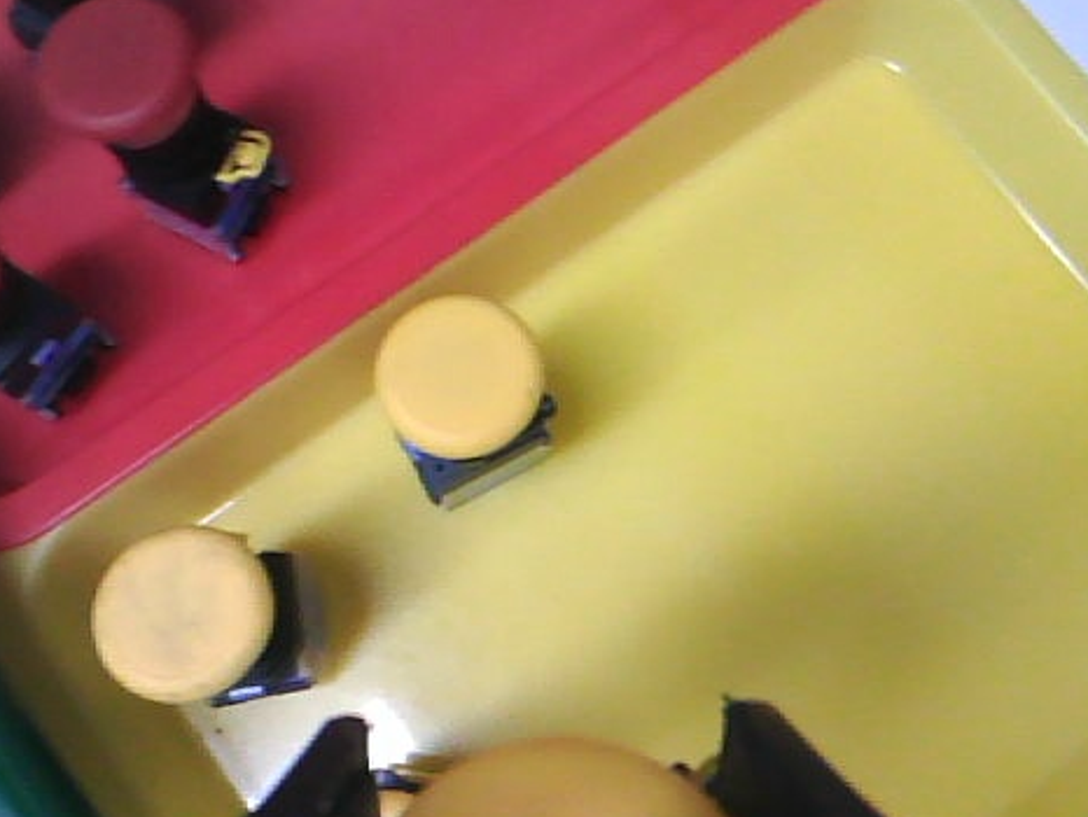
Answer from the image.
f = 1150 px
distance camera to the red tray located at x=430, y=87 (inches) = 13.9
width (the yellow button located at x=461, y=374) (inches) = 1.4
